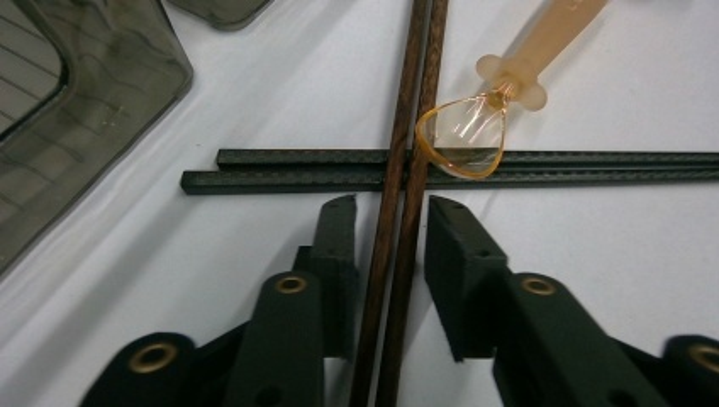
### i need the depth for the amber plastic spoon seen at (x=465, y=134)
0.123 meters

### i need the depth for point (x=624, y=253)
0.117 meters

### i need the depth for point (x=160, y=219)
0.115 meters

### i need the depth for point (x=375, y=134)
0.131 meters

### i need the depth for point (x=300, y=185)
0.118 meters

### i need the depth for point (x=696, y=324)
0.110 meters

